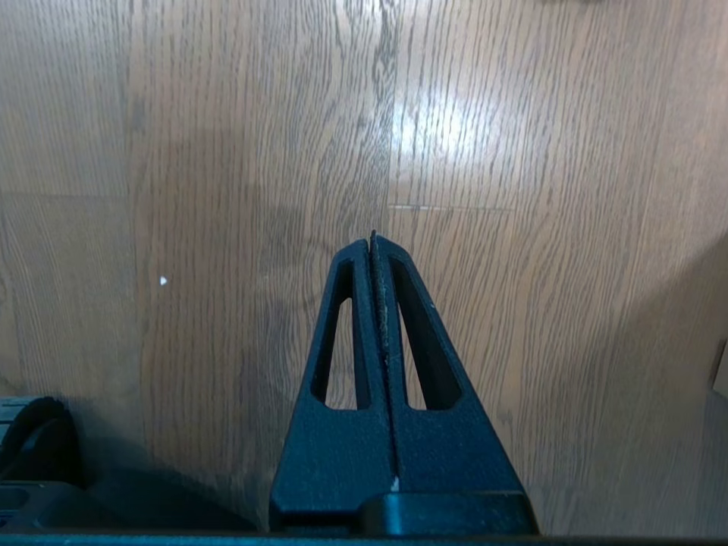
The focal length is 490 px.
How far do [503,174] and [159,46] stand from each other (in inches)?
13.56

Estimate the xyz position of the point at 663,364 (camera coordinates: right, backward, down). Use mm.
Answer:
(312, -531, 96)

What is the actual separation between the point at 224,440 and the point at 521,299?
0.357 metres

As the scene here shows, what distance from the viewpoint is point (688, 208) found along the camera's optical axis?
48.7cm

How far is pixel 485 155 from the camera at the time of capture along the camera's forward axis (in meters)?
0.473

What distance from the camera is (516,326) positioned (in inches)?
20.34

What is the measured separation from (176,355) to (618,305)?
0.463 meters

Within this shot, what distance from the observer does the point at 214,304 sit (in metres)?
0.498

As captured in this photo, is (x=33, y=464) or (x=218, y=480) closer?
(x=33, y=464)

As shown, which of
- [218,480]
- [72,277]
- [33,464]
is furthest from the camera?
[218,480]

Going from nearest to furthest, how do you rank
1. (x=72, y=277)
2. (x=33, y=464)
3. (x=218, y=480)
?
(x=33, y=464)
(x=72, y=277)
(x=218, y=480)

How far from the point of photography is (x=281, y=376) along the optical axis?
0.522 meters

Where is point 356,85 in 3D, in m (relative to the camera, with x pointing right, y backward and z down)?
(-0.010, -0.453, -0.175)

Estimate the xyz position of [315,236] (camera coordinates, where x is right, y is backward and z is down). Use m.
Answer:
(-0.051, -0.485, -0.037)

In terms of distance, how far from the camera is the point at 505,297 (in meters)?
0.508

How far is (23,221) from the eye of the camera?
46.5cm

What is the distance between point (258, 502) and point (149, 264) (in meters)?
0.302

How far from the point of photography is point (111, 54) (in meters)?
0.433

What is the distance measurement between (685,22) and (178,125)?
47.7 centimetres

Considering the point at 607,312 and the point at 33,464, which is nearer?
the point at 33,464

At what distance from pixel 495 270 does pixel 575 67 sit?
20.0cm

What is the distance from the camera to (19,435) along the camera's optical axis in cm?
42.3

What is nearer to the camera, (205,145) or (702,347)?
(205,145)
